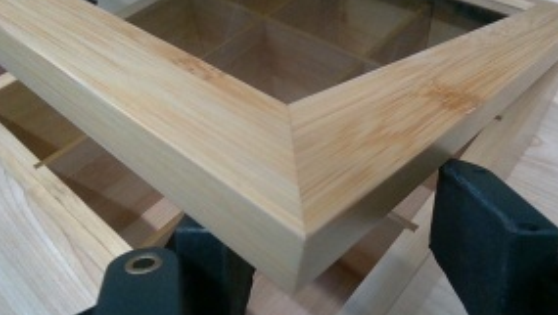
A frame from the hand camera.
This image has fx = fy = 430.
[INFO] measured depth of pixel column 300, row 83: 254 millimeters.
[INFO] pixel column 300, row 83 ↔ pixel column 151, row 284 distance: 203 millimeters.
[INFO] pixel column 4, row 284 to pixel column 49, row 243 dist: 29 millimeters.
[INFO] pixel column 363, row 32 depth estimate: 288 millimeters.
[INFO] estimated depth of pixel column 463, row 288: 84 millimeters.
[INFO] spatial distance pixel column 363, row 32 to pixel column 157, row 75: 224 millimeters.
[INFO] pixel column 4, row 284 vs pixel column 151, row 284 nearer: Pixel column 151, row 284.
